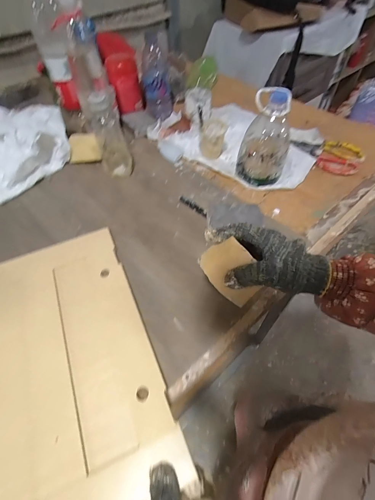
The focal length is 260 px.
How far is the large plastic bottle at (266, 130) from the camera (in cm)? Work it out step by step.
Edge pixels: (282, 87), (253, 185)
Physical size ≈ 20.9 cm
Apparent size = √((282 − 253)² + (185 − 87)²) = 102 px
Depth = focal length × physical size / apparent size = 260 × 20.9 / 102 = 53.3 cm
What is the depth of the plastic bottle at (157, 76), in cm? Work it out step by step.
Edge pixels: (149, 31), (162, 121)
Physical size ≈ 24.5 cm
Apparent size = √((162 − 149)² + (121 − 31)²) = 91 px
Depth = focal length × physical size / apparent size = 260 × 24.5 / 91 = 70.0 cm
